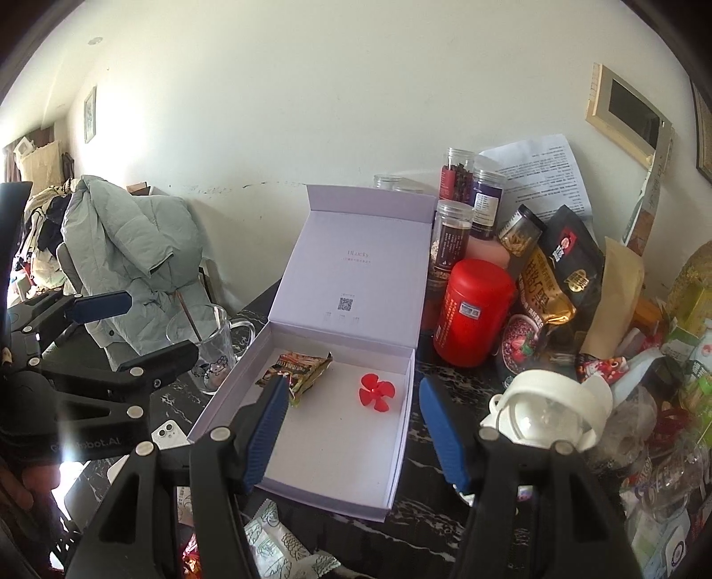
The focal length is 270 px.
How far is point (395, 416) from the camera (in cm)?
34.0
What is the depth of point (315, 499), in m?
0.22
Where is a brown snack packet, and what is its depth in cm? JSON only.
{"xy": [302, 369], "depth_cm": 34.4}
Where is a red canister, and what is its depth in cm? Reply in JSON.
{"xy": [480, 292], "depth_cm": 33.9}
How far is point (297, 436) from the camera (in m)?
0.31
